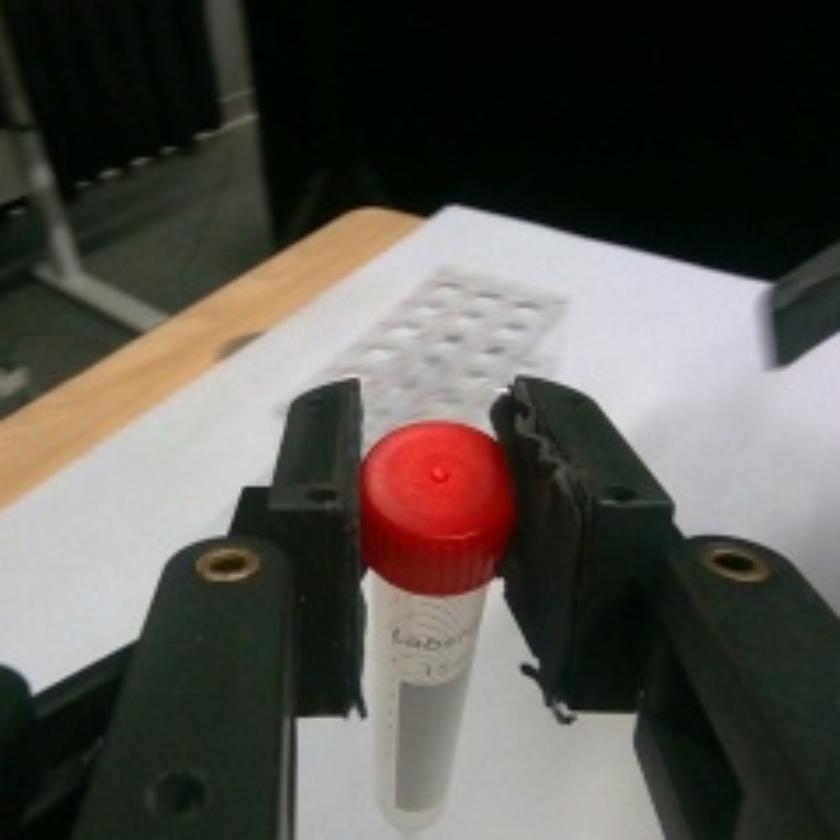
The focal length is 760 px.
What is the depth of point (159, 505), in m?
0.405
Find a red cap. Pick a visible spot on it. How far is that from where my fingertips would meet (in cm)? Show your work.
Where the fingertips would meet: at (428, 471), depth ≈ 11.4 cm
Red cap: at (432, 481), depth ≈ 9.2 cm
Forward = object depth − fingertip depth = 9.2 − 11.4 = -2.2 cm
Right of the fingertips ≈ -0.1 cm
Down from the fingertips ≈ 0.0 cm
Total distance = √(forward² + right² + down²) = √((-2.2)² + (-0.1)² + 0.0²) = 2.2 cm
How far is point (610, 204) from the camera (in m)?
1.145
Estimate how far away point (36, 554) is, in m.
0.380
